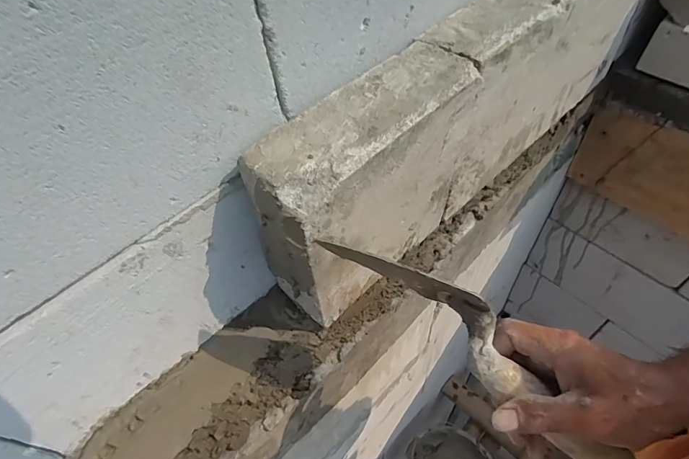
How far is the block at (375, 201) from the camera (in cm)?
39.7
